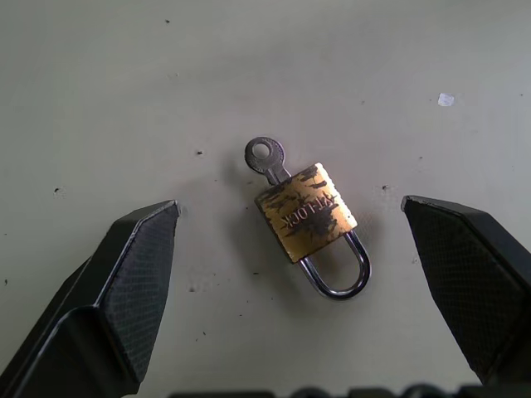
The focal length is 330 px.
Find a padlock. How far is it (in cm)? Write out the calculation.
Position in the image: (304, 211)
Opposite edges: (260, 136), (355, 294)
Size in pixels = sqrt((355 - 260)**2 + (294 - 136)**2) = 184 px
Physical size ~ 6.0 cm
Distance = focal length * physical size / size in pixels = 330 * 6.0 / 184 = 10.8 cm
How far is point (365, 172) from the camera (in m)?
0.12
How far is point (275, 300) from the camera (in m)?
0.11
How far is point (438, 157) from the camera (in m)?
0.12
